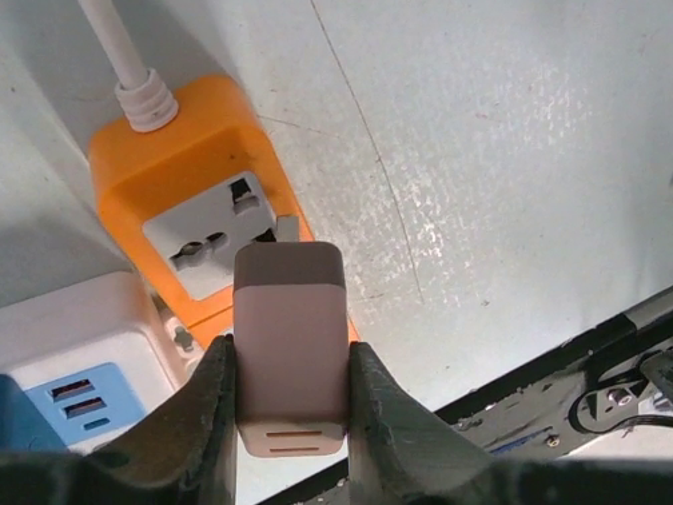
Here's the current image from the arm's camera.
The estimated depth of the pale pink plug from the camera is 0.129 m.
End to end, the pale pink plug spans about 0.052 m.
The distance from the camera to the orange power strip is 0.145 m.
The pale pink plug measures 0.025 m across.
